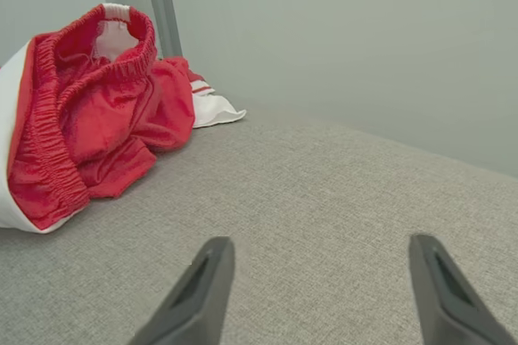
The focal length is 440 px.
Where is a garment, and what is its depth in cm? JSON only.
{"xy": [39, 126], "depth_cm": 28.9}
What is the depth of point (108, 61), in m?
0.373
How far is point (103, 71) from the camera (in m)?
0.321
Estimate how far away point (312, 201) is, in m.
0.321
